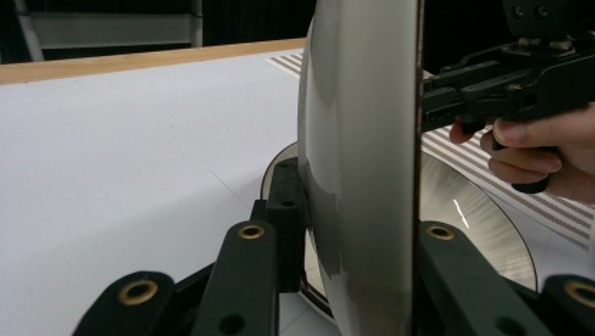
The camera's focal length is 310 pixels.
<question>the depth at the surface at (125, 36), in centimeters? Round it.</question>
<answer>It's roughly 149 cm from the lens.</answer>
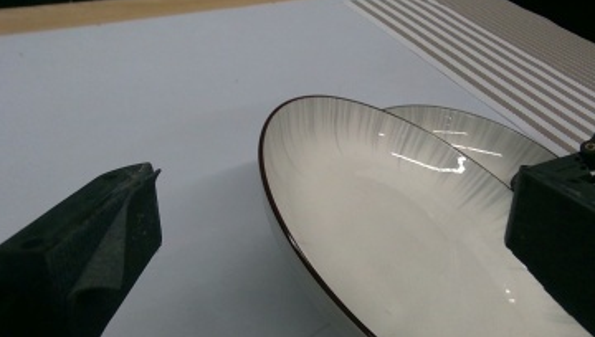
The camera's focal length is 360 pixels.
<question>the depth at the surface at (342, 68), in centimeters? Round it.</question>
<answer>It's roughly 36 cm from the lens.</answer>
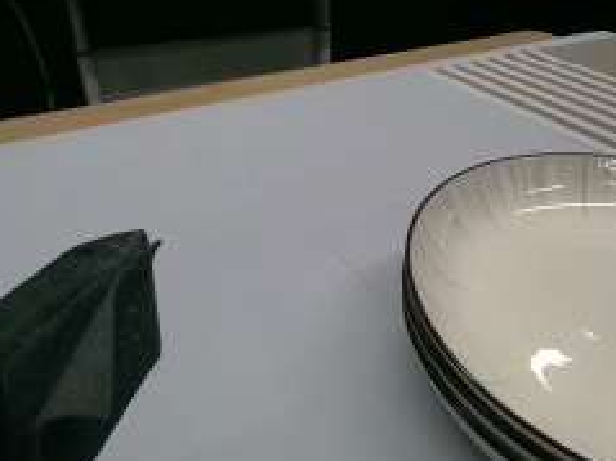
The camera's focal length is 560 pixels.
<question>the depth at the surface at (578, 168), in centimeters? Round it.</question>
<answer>It's roughly 26 cm from the lens.</answer>
